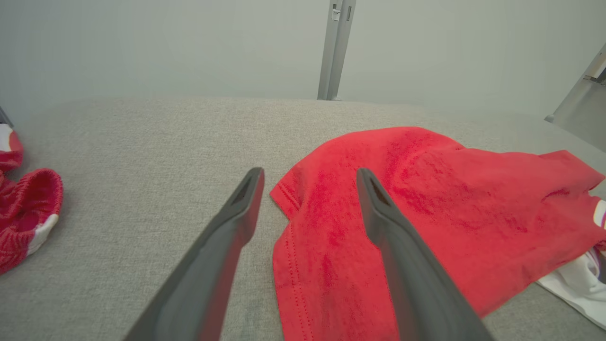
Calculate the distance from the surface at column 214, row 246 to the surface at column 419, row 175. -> About 20.9 centimetres, straight-line.
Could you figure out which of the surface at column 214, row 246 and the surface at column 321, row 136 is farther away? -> I think the surface at column 321, row 136.
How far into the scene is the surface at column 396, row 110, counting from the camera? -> Its depth is about 40.6 centimetres.
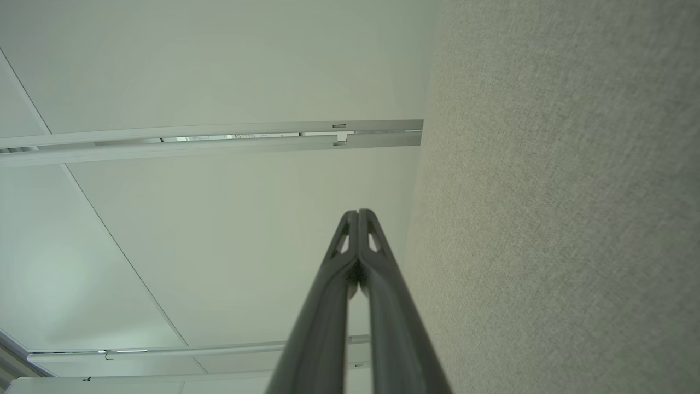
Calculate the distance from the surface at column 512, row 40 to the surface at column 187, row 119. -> About 67.7 centimetres, straight-line.
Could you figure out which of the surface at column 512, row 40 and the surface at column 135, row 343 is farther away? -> I think the surface at column 135, row 343.
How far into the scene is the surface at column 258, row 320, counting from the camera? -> Its depth is about 101.9 centimetres.
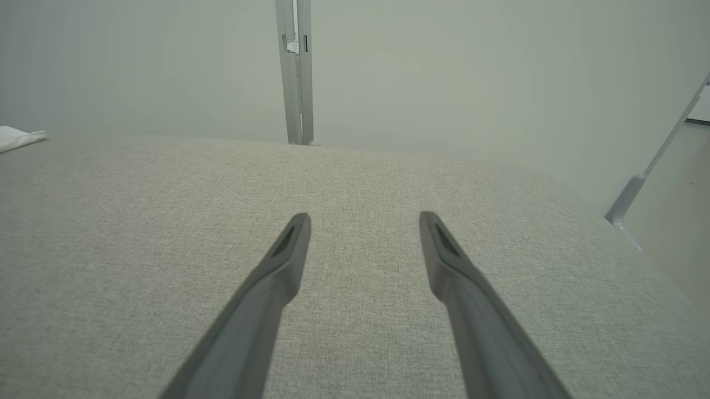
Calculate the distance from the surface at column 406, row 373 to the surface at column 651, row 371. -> About 18.4 centimetres, straight-line.
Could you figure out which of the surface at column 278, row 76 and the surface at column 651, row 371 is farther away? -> I think the surface at column 278, row 76.
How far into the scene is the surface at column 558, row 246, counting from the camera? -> Its depth is about 28.2 centimetres.
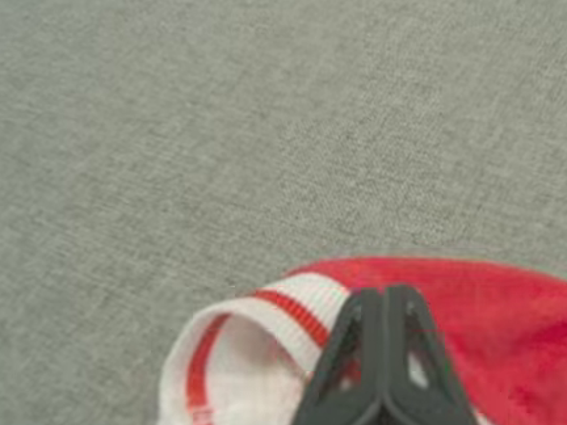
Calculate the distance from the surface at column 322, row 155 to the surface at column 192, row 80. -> About 5.5 centimetres, straight-line.
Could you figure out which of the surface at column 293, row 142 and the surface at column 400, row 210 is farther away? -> I think the surface at column 293, row 142.
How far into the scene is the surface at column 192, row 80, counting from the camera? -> Its depth is about 19.6 centimetres.
